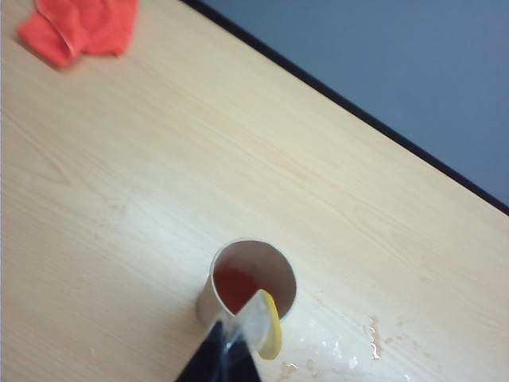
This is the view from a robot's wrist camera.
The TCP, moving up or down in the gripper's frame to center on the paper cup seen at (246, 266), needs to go 6 inches down.
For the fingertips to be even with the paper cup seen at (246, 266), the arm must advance 8 inches.
